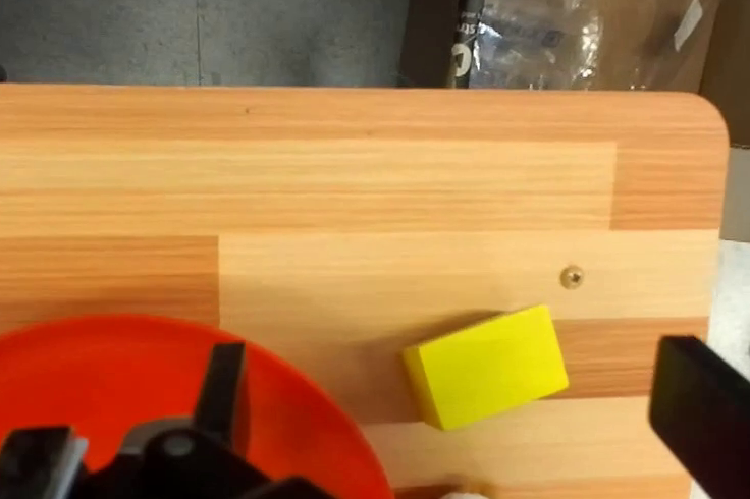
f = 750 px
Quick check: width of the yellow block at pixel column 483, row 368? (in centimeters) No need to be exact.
Around 3 centimeters

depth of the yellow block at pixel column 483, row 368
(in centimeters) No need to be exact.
Around 24 centimeters

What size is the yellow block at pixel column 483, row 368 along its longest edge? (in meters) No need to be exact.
Around 0.05 meters

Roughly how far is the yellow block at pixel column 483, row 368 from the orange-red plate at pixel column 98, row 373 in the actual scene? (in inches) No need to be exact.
Around 5 inches

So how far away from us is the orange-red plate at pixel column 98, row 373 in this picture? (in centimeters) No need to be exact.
Around 24 centimeters

